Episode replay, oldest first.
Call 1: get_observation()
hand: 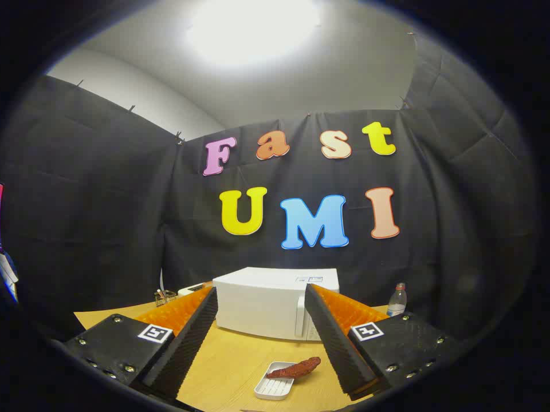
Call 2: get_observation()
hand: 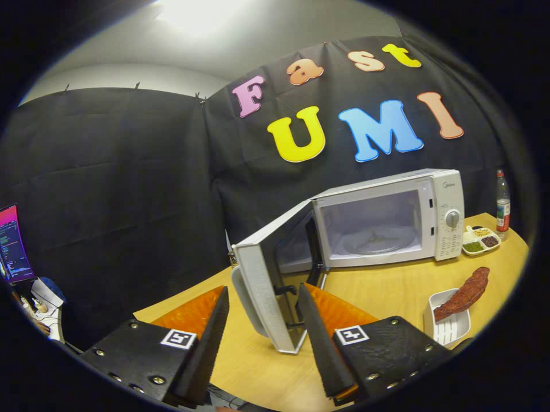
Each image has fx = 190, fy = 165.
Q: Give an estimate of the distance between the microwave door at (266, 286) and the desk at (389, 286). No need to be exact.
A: About 322 millimeters apart.
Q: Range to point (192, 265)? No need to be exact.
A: Around 907 millimeters.
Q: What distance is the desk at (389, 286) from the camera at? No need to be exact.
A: The camera is 319 millimeters from the desk at (389, 286).
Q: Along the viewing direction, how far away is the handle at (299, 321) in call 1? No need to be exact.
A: Somewhere near 414 millimeters.
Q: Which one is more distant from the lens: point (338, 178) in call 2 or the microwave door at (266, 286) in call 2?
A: Point (338, 178) in call 2, by depth.
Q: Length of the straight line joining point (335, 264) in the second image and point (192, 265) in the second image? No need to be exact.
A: Roughly 779 millimeters.
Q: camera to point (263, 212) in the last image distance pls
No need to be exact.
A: It's about 1037 millimeters away.
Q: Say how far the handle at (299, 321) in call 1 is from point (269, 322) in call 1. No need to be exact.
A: My estimate is 98 millimeters.
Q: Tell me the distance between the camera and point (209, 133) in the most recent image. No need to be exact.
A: Roughly 1151 millimeters from the viewpoint.
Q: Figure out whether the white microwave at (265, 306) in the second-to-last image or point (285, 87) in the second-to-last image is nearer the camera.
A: The white microwave at (265, 306) in the second-to-last image is nearer the lens.
